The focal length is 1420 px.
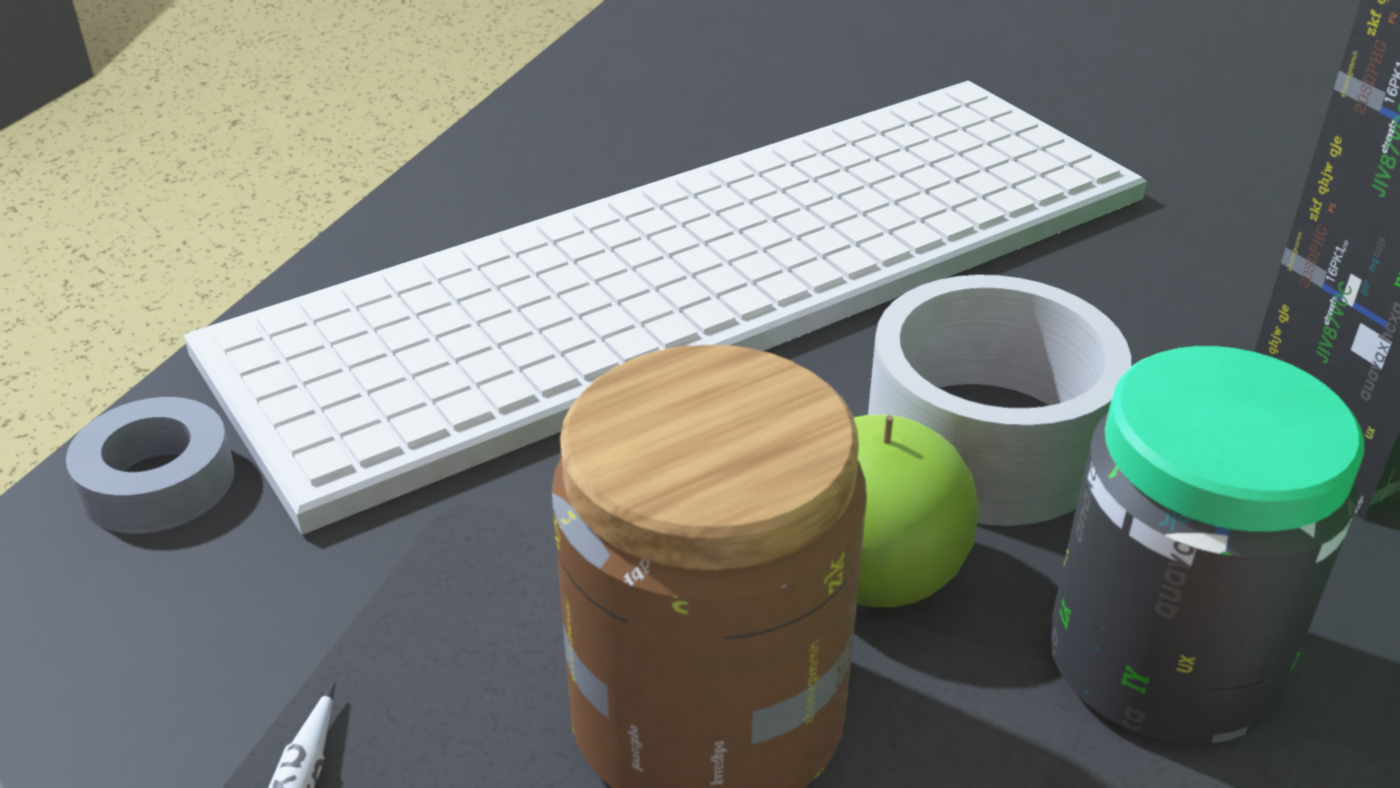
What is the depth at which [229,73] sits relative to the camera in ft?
8.49

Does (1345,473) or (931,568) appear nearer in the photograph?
(1345,473)

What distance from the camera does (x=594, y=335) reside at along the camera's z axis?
1.937ft

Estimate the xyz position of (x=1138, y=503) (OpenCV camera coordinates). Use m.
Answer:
(0.123, 0.031, 0.400)

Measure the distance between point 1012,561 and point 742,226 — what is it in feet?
0.72

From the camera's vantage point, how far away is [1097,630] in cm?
43.1

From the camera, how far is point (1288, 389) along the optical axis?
16.24 inches

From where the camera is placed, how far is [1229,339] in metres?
0.61

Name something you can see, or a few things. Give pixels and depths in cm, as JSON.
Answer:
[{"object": "jar", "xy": [1203, 541], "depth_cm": 38.9}]

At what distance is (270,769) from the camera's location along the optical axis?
0.44 metres

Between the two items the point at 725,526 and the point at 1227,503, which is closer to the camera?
the point at 725,526

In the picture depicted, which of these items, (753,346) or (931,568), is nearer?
(931,568)

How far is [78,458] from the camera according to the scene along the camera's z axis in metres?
0.52

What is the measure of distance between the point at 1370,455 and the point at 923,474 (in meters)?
0.18

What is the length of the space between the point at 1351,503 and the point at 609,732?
0.22 metres

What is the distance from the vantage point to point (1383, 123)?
46.4 cm

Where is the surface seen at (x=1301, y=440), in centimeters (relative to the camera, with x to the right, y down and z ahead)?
(16.7, 1.3, 39.4)

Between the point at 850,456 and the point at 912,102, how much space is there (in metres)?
0.42
